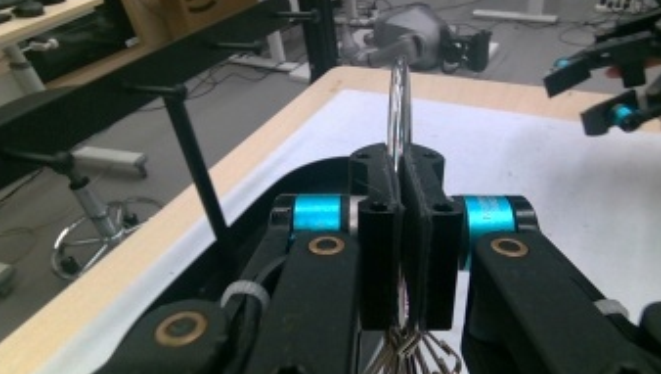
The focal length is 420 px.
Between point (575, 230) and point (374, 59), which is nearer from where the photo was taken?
point (575, 230)

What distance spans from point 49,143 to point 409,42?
180.8 cm

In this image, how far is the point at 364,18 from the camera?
8.498 feet

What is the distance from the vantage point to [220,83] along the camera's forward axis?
2.219 m

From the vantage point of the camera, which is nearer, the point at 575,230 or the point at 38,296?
the point at 575,230

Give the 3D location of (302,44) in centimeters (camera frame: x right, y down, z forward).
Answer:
(-16.3, -83.5, 245.9)

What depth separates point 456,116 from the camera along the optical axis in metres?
0.505

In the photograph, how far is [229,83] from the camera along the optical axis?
220.5 centimetres

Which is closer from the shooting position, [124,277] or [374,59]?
[124,277]

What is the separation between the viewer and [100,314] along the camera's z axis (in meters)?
0.351

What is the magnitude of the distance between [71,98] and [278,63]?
2.148 m

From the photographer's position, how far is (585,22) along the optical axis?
227.8cm

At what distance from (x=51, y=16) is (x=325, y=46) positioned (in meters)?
0.775

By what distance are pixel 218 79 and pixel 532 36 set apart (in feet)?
5.631

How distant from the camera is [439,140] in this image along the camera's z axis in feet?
1.542

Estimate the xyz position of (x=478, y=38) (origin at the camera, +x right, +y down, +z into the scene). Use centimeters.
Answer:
(63.9, -64.4, 177.6)

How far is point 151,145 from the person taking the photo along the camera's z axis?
1.831 metres
